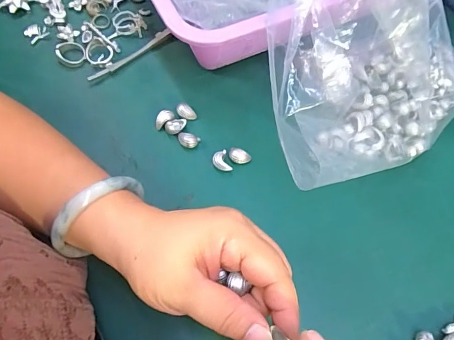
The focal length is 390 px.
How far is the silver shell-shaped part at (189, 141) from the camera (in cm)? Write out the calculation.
Opposite edges: (178, 140), (200, 140)
Actual span ≈ 2.0 cm
Span in pixels = 200 - 178 = 22 px
Depth = focal length × actual span / span in pixels = 390 × 2.0 / 22 = 35.5 cm
